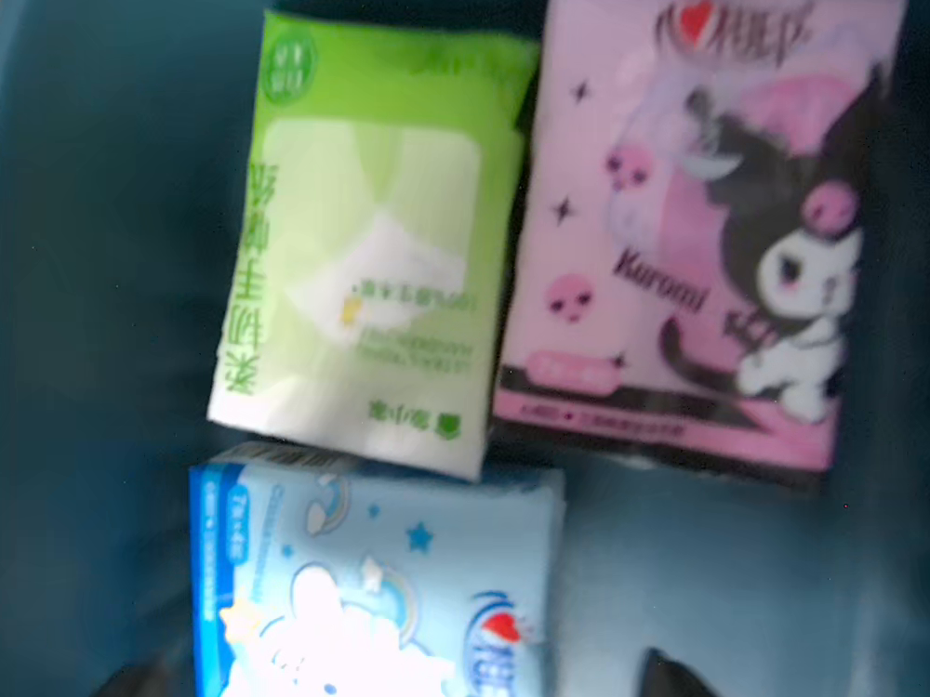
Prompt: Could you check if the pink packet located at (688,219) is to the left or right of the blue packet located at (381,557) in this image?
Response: right

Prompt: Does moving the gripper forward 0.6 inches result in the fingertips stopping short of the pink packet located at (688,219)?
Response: yep

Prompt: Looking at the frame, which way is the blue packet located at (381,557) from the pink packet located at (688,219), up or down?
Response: down

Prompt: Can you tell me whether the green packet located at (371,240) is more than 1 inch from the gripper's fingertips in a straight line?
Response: yep

